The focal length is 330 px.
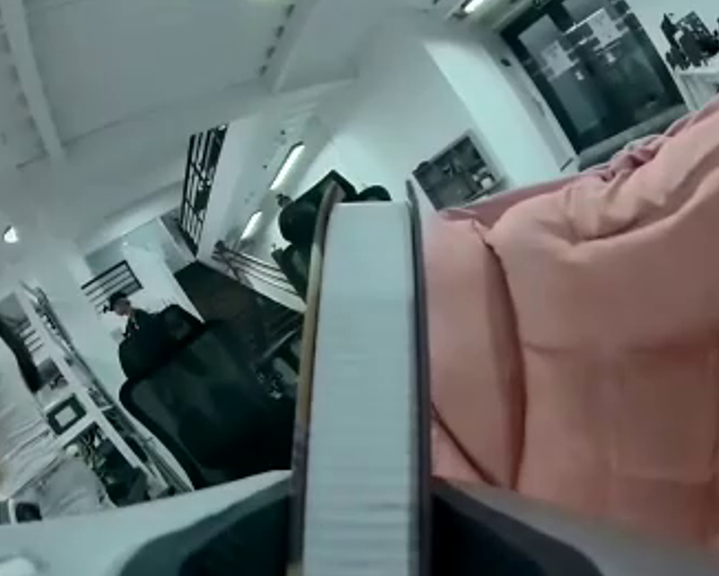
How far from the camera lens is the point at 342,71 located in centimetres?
356.4

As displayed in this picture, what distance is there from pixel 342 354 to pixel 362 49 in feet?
14.214

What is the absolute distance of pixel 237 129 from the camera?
382.5 centimetres

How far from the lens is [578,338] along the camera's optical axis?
0.337 meters

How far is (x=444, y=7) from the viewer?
3308mm

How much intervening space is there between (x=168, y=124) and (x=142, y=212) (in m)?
3.558

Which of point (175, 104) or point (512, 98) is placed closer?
point (175, 104)

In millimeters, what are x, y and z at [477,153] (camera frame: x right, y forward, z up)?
(1214, 3239, 1418)

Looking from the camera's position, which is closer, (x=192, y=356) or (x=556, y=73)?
(x=192, y=356)

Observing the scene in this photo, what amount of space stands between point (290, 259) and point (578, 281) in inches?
47.90

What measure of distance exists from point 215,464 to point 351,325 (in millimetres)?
1295

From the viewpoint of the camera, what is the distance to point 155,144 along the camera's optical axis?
8.114 ft

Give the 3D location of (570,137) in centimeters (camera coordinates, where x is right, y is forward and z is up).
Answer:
(317.3, 434.1, 234.3)

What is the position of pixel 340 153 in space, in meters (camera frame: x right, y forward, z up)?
(-0.261, 4.381, 1.831)

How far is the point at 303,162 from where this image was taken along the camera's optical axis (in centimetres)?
488.3

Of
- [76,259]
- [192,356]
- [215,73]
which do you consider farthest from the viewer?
[76,259]

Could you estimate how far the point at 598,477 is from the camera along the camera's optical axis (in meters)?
0.293

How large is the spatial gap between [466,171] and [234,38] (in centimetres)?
254.1

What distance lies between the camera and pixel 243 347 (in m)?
1.280

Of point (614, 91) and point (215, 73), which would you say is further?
point (614, 91)

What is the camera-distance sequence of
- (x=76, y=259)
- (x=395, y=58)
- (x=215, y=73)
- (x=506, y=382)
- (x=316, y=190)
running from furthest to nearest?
(x=76, y=259), (x=395, y=58), (x=215, y=73), (x=316, y=190), (x=506, y=382)

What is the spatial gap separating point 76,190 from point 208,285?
4.107m

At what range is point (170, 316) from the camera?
1227 millimetres
